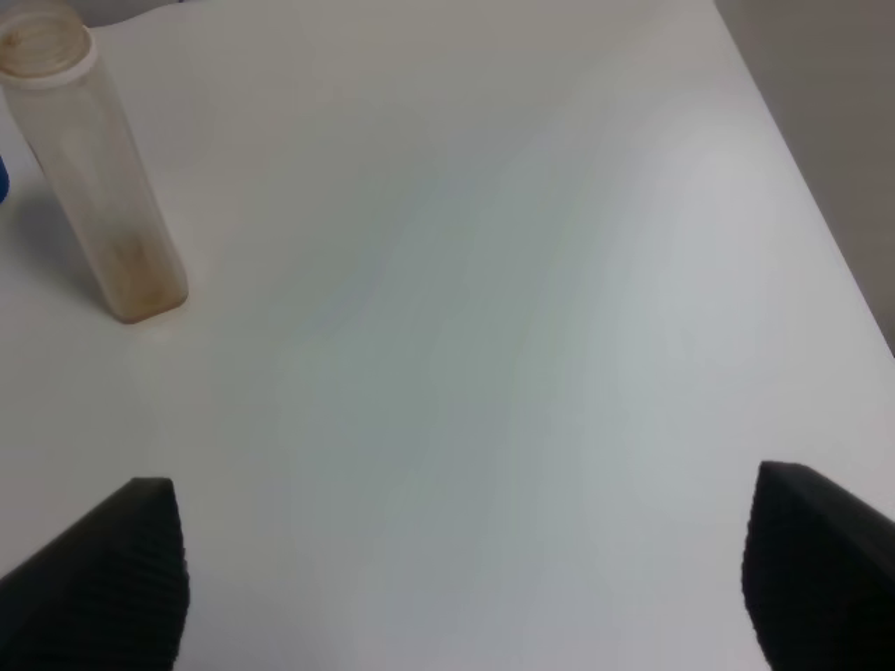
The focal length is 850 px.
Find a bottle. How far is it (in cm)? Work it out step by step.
Location: (60, 94)
Edges: (46, 178), (132, 140)
Apparent span = √((132 − 46)² + (178 − 140)²) = 94 px
Physical span ≈ 3.9 cm
Depth = focal length × physical span ÷ apparent span = 850 × 3.9 ÷ 94 = 35.3 cm
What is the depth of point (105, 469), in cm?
38.8
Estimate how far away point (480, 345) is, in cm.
43.9
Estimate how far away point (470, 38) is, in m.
0.606
